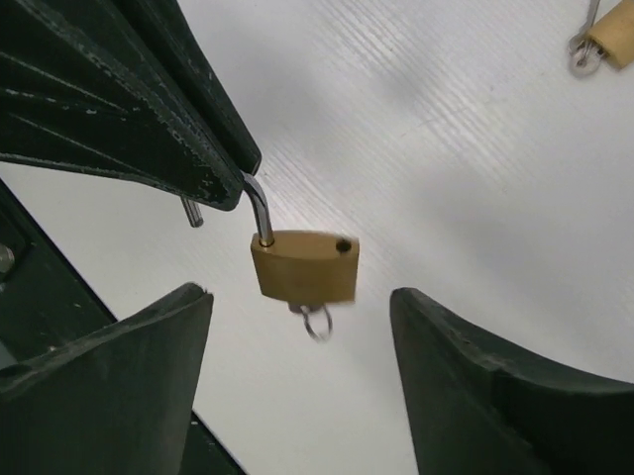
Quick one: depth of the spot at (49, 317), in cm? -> 42 centimeters
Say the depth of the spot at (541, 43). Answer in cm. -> 26 centimeters
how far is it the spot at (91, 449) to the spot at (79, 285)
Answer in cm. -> 39 centimeters
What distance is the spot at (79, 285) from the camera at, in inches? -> 16 inches
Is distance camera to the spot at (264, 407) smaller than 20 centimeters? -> No
